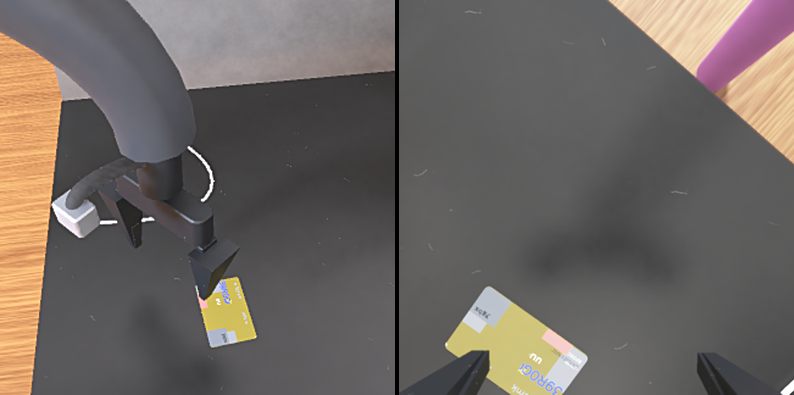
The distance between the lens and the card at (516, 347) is 0.219 m.
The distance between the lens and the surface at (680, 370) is 0.218 m.
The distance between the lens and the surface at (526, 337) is 0.219 m.
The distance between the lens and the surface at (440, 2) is 0.210 m.
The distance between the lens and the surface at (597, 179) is 0.213 m.
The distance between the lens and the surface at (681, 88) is 0.209 m.
